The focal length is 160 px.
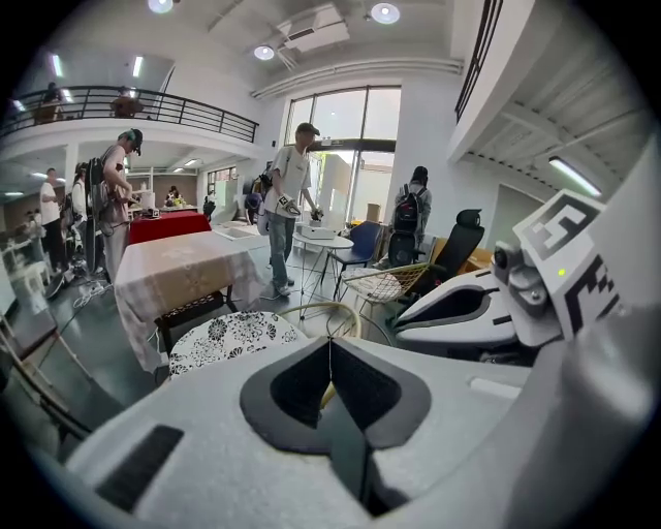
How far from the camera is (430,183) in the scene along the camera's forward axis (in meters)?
2.821

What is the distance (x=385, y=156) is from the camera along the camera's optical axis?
3.345 metres

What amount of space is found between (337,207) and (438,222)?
88.91 inches

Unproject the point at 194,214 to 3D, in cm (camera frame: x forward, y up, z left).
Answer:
(122.9, 47.1, 135.3)

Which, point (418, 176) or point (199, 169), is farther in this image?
point (199, 169)

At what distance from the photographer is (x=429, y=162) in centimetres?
270.9

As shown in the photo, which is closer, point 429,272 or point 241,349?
point 241,349

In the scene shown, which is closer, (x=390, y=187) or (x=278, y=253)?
(x=278, y=253)

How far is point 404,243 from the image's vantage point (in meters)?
1.604

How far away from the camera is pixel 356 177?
12.285ft

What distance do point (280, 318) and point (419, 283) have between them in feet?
3.541

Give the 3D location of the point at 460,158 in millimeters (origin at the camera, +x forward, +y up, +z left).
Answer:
(2378, 2193, -2748)

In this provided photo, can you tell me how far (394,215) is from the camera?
5.467 ft

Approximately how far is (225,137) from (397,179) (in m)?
4.675

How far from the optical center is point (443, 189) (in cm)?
273.2

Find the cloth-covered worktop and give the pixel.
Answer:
[181, 274]

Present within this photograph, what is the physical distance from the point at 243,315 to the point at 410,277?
38.05 inches

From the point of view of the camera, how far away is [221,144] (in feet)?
10.290
